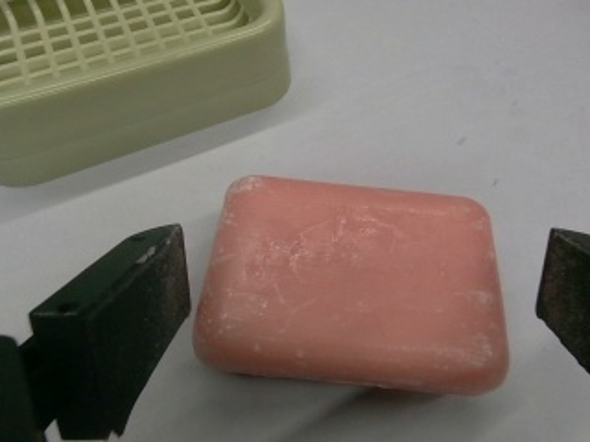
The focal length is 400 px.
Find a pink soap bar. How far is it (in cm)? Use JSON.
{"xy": [351, 297], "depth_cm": 9.6}
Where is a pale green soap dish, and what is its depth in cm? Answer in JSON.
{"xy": [74, 80], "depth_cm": 12.3}
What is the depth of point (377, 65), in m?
0.183
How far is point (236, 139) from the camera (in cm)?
15.7
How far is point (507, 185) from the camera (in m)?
0.154
